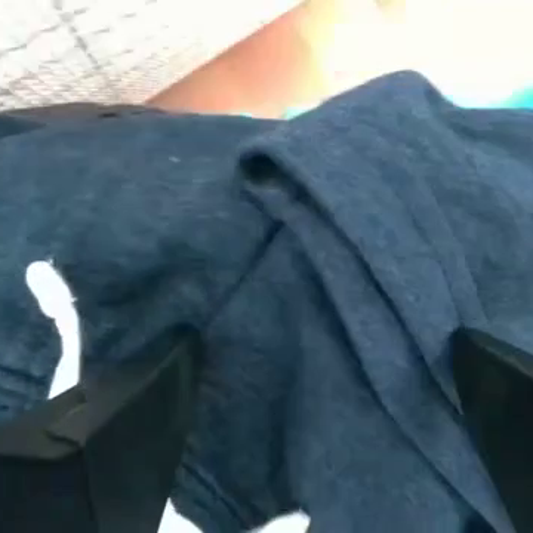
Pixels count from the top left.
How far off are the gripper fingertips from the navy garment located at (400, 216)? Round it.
3 cm
